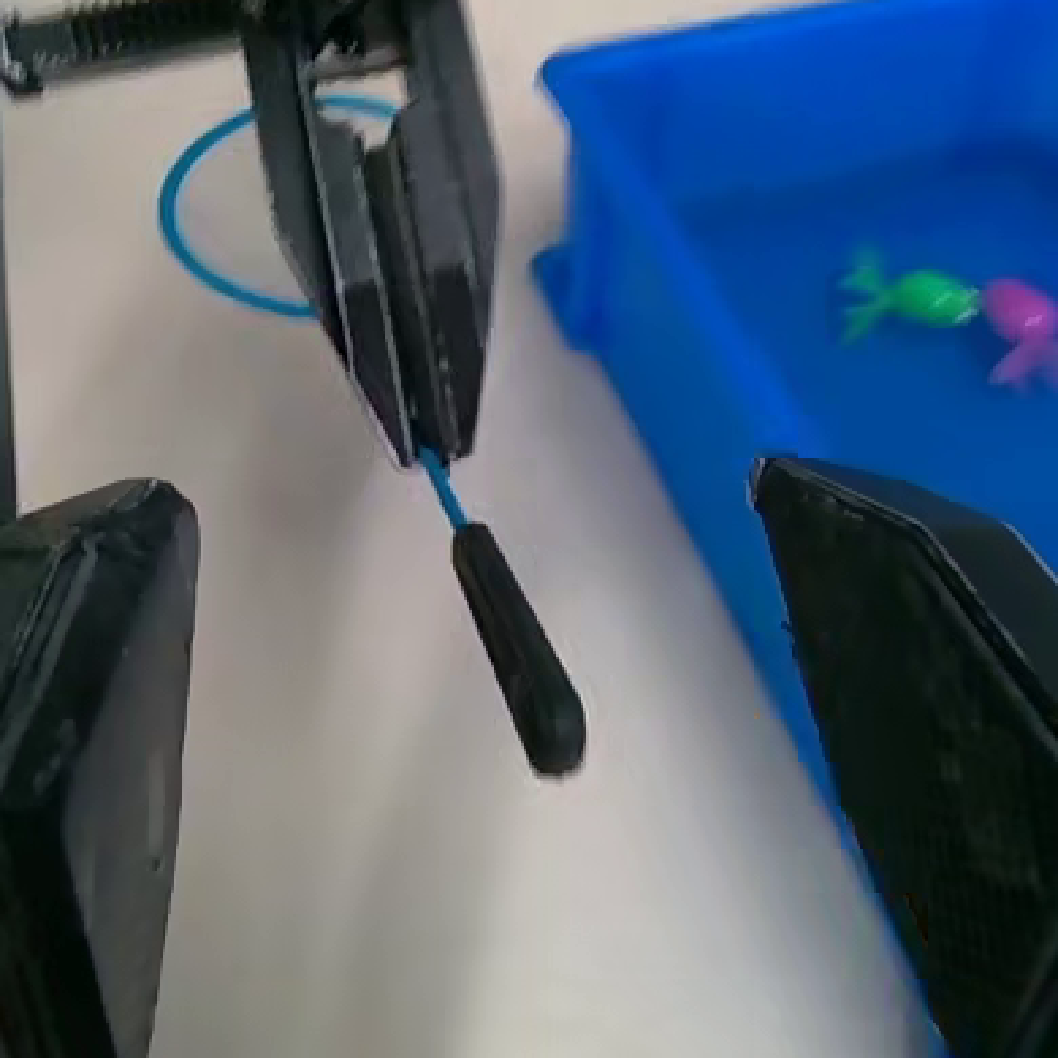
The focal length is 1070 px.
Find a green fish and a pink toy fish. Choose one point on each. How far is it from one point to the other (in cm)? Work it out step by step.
Green fish: at (934, 299), depth ≈ 30.1 cm
Pink toy fish: at (1024, 318), depth ≈ 29.5 cm
Offset across the image ≈ 2.3 cm
Depth offset = 30.1 - 29.5 = 0.6 cm
Distance = sqrt(offset across the image^2 + depth offset^2) = sqrt(2.3^2 + 0.6^2) = 2.4 cm
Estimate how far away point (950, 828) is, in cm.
6.7
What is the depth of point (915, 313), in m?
0.30
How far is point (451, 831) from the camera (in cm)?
25.1
